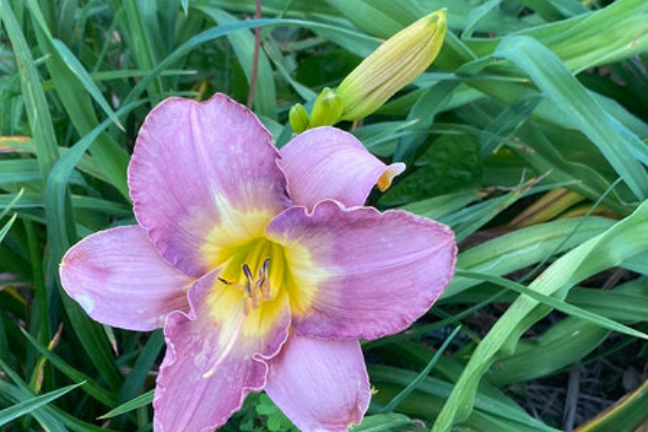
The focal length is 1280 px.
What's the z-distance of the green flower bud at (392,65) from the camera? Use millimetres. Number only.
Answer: 478
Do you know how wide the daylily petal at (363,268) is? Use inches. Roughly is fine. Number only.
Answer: 2
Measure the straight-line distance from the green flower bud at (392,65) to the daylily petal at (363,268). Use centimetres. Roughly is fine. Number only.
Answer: 8
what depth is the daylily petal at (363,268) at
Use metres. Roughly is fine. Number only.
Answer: 0.46
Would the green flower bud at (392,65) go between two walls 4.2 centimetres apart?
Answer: Yes.
